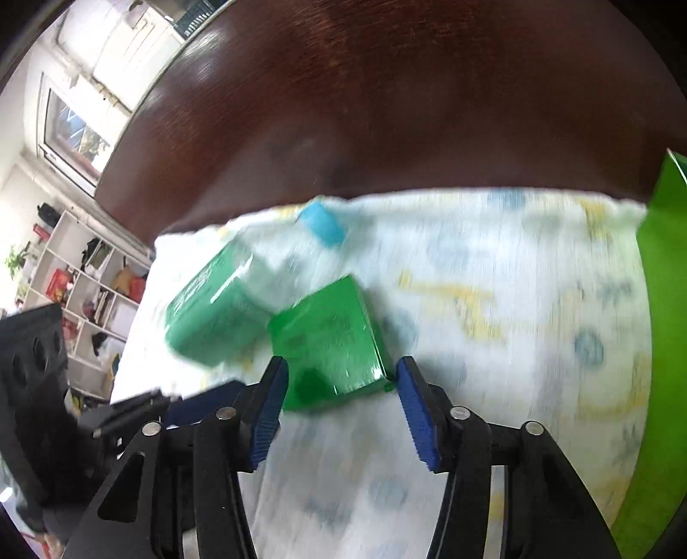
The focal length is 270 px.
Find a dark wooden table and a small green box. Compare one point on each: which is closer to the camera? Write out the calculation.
Dark wooden table: pixel (386, 106), depth ≈ 9.9 cm
Small green box: pixel (329, 340), depth ≈ 12.8 cm
Depths: 9.9 < 12.8
Closer: dark wooden table
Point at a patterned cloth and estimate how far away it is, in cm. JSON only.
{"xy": [515, 301], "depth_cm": 11.3}
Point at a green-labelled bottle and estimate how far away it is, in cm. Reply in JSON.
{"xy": [214, 318], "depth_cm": 14.2}
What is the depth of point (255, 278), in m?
0.142
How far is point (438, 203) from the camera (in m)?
0.137
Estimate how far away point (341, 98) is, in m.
0.101
